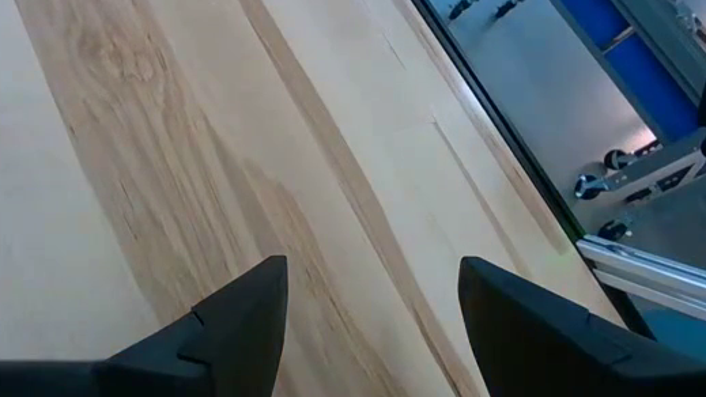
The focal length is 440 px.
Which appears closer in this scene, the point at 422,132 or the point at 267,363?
the point at 267,363

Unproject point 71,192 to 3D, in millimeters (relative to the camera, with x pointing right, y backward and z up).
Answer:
(-72, -108, 2)

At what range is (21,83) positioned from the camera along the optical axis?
112mm

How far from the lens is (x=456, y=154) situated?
213 millimetres

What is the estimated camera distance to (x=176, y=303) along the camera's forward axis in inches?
4.39

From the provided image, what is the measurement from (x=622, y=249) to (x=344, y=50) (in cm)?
19.0

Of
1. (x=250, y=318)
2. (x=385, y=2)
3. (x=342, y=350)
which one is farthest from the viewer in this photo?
(x=385, y=2)

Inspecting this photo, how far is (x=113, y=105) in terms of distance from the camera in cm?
12.5

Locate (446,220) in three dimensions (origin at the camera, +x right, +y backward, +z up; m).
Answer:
(0.039, -0.188, -0.009)

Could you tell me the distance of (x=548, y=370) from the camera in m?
0.070

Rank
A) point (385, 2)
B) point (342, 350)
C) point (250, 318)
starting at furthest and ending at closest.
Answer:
point (385, 2) → point (342, 350) → point (250, 318)

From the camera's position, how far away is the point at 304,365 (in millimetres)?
124

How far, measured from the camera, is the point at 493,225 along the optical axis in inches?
8.07

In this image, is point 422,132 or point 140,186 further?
point 422,132

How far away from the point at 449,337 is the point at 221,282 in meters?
0.086

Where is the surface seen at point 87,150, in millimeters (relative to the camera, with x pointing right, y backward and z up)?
(-72, -115, 13)

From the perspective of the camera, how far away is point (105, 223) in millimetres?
110

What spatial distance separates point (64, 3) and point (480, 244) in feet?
0.580

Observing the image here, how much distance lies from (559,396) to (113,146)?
4.72 inches

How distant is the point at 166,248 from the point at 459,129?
0.157 m

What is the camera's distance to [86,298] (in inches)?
3.95

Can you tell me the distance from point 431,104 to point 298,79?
0.077 meters

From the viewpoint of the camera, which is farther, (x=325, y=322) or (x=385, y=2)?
(x=385, y=2)
